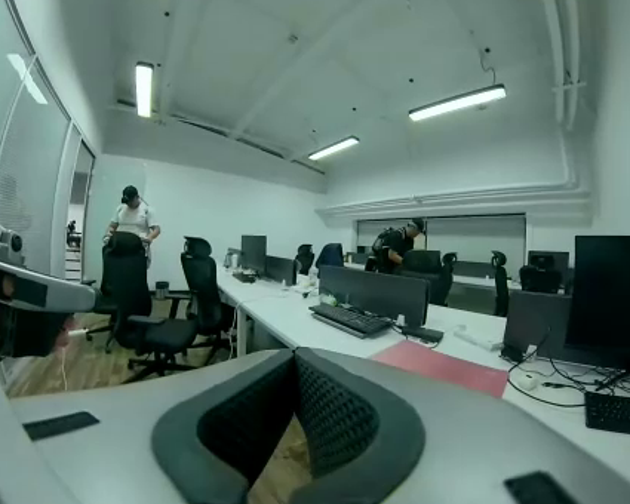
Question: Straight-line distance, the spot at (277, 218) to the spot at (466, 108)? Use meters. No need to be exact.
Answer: 4.1 metres

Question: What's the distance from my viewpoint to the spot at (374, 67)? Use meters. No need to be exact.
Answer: 2.3 metres

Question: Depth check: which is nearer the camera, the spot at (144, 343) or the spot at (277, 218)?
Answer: the spot at (144, 343)

